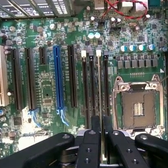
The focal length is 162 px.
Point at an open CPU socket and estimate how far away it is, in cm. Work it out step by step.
Location: (137, 107)
Edges: (112, 107), (163, 105)
Apparent span = √((163 - 112)² + (107 - 105)²) = 51 px
Physical span ≈ 7.8 cm
Distance = focal length · physical span / apparent span = 162 · 7.8 / 51 = 24.8 cm
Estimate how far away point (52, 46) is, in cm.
23.9
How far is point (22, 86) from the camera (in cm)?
24.1
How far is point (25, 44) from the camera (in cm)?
23.8
